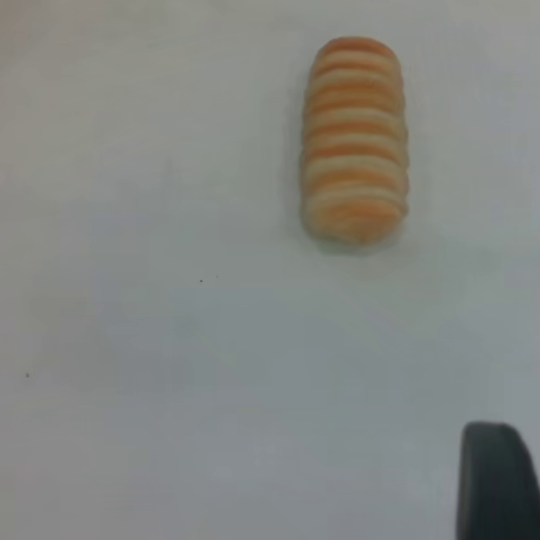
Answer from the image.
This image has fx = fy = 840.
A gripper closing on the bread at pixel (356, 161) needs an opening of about 2.3 in.
